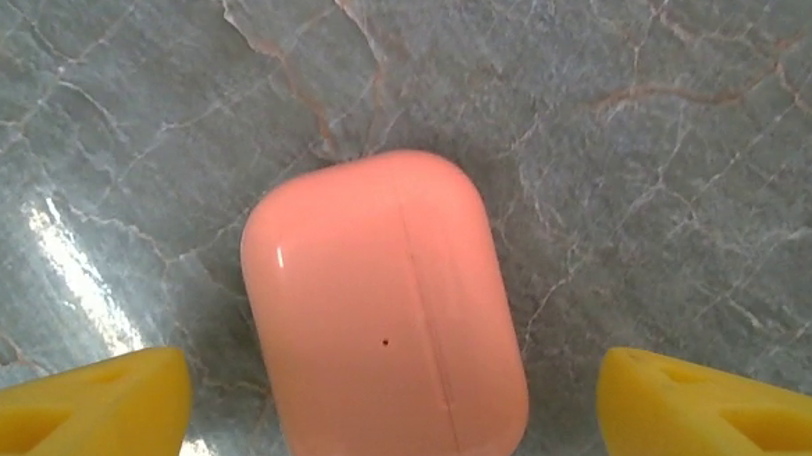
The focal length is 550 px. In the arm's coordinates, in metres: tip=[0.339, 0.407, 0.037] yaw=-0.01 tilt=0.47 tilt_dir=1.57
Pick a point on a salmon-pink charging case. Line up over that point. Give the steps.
Salmon-pink charging case: at (385, 326)
Going straight down, the gripper lands at: (392, 372)
Error right in the image ≈ -0.001 m
Error up in the image ≈ 0.009 m
Image right, in the arm's axes = (cos(yaw), sin(yaw)) = (cos(-0.01), sin(-0.01)) = (1.000, -0.010)
Image up, in the arm's axes = (-sin(yaw), cos(yaw)) = (0.010, 1.000)
Move = error right × image right + error up × image up = -0.001 × (1.000, -0.010) + 0.009 × (0.010, 1.000) = (-0.001, 0.009) m
New position = tip + move = (0.339, 0.407) + (-0.001, 0.009) = (0.338, 0.416) m
Length of the move = √((-0.001)² + 0.009²) = 0.009 m
Lined up already (within 0.02 m)? 0.009 < 0.02, so yes
